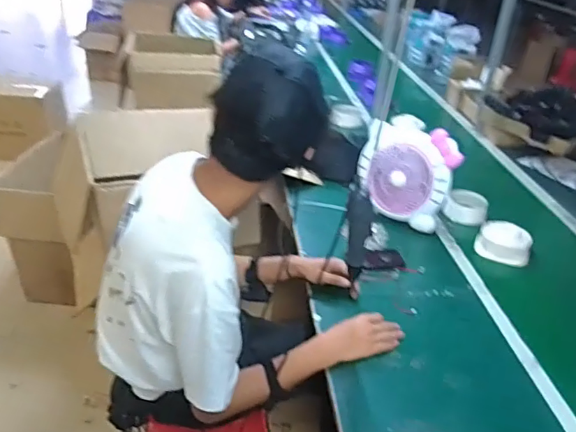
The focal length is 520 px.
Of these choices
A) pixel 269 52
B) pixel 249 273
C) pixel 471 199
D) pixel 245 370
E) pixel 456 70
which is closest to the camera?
pixel 269 52

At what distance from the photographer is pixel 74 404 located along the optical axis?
6.445ft

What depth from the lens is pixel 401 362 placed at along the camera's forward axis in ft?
3.241

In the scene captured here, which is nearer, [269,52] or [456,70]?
[269,52]

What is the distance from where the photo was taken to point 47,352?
6.778 ft

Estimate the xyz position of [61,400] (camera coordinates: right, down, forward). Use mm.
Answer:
(-870, 711, 1977)

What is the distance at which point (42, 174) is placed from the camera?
2248 mm

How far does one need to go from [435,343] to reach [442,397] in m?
0.165

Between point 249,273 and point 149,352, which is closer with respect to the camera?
point 149,352

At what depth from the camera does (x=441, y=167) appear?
1.387 meters

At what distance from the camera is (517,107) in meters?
2.088

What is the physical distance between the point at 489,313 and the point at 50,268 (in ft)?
5.816

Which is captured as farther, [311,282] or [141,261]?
[311,282]

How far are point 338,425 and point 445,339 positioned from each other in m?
0.357

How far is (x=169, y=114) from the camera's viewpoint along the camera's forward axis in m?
2.134

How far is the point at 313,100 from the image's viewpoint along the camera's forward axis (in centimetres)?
89.0

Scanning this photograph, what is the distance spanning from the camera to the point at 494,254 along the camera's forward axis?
4.456 ft

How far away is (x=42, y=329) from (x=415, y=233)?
1.567 metres

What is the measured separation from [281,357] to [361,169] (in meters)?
0.750

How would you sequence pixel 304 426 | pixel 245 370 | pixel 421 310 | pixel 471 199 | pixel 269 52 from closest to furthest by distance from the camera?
pixel 269 52 → pixel 245 370 → pixel 421 310 → pixel 471 199 → pixel 304 426

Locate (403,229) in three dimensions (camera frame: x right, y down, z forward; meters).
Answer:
(0.332, 0.039, 1.467)

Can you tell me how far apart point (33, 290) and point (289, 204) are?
124.2 centimetres

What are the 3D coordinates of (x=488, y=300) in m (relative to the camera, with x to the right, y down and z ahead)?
(0.486, 0.204, 1.202)
